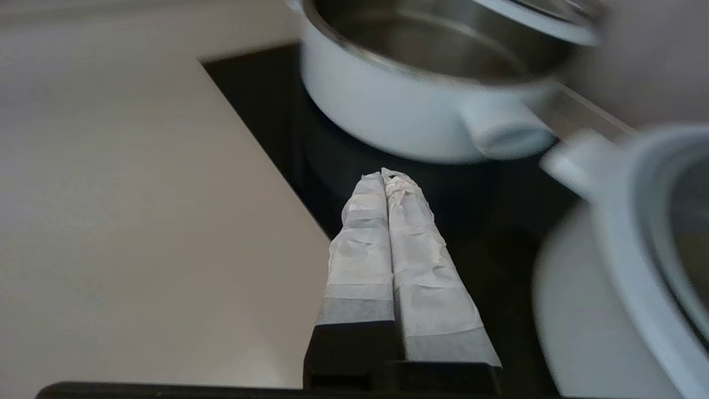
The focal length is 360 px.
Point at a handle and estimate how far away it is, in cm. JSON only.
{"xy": [510, 134], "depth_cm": 33.6}
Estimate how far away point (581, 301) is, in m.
0.244
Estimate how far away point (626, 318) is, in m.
0.206
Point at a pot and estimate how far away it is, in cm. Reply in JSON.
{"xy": [432, 73], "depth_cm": 32.9}
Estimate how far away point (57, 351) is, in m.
0.242
